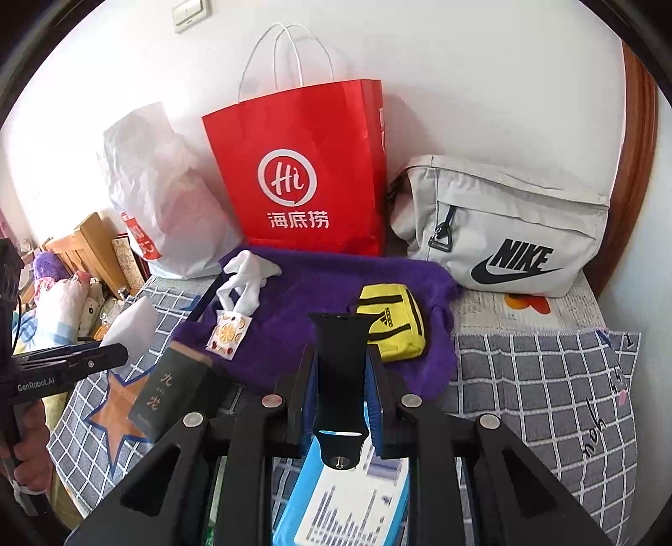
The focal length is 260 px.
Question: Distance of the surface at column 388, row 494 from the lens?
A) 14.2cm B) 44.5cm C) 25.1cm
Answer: A

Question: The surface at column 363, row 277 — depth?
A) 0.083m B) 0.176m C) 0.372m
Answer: C

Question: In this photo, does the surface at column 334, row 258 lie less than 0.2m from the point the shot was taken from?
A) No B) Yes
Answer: A

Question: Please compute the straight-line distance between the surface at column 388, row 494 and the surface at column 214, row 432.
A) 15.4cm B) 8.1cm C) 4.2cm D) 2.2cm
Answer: A

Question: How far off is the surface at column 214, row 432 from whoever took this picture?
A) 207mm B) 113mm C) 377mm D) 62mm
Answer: D

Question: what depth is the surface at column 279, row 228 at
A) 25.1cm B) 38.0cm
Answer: B

